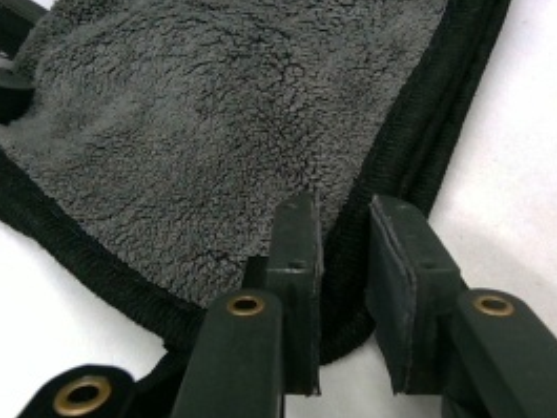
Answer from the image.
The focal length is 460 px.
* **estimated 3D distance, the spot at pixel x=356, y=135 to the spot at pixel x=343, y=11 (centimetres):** 5.3
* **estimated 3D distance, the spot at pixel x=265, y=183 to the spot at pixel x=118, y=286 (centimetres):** 4.2
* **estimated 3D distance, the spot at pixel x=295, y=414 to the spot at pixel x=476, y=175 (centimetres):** 7.6
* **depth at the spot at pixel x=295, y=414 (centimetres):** 10.4
